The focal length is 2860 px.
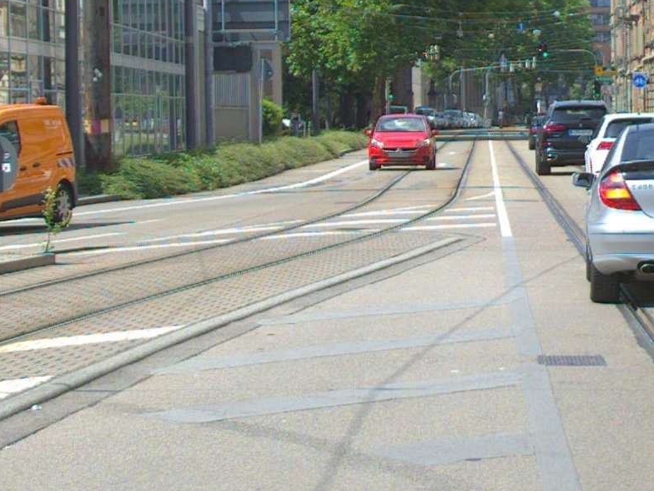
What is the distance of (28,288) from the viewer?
24.3 metres

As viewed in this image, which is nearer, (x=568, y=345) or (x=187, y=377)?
(x=187, y=377)

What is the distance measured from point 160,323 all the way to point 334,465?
826 centimetres

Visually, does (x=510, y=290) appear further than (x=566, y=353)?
Yes

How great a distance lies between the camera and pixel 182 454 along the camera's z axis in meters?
12.3

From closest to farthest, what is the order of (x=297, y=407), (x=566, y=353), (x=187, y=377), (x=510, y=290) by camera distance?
1. (x=297, y=407)
2. (x=187, y=377)
3. (x=566, y=353)
4. (x=510, y=290)

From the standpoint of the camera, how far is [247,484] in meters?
11.4

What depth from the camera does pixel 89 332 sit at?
19123 mm

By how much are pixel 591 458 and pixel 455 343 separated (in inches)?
237

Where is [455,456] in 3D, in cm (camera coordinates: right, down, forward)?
(55, 89, 1220)

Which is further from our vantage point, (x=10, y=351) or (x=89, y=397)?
(x=10, y=351)

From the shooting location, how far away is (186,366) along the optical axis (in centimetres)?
1643

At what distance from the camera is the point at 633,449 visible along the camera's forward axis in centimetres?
1255

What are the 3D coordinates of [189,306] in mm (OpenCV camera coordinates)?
(-1040, 452, 21764)

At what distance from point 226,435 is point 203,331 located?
563cm

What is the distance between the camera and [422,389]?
595 inches

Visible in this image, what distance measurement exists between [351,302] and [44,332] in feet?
9.81

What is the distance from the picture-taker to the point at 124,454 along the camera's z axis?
12.5 metres

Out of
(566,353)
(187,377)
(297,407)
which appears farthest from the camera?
(566,353)

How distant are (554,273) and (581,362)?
8.67m

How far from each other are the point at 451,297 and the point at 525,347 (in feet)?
14.8

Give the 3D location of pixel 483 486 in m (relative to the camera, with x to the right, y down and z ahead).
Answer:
(0.61, 0.94, 11.27)

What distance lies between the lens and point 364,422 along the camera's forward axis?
536 inches
